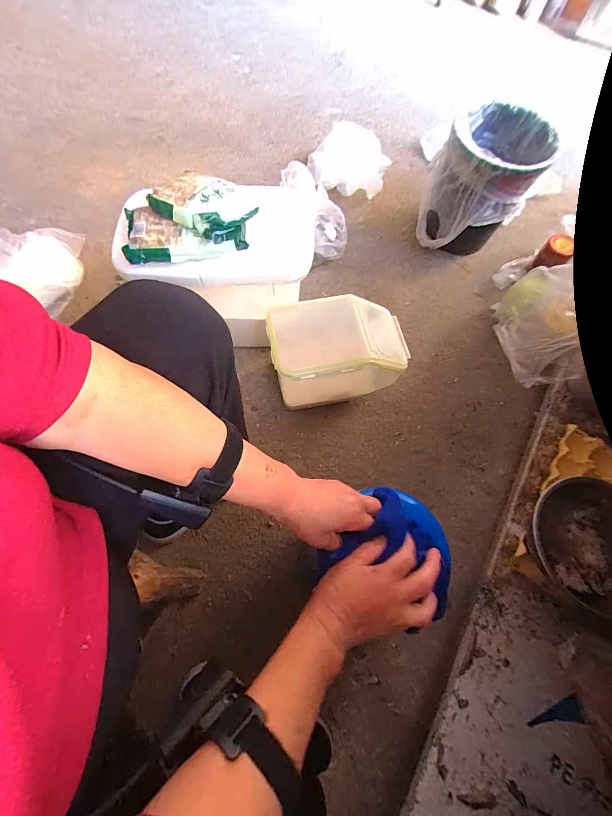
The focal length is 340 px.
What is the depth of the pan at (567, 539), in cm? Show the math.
Edges: (586, 476), (586, 608)
Physical span: about 18.8 cm
Span in pixels = 608 - 476 = 132 px
Depth = focal length * physical span / span in pixels = 340 * 18.8 / 132 = 48.4 cm
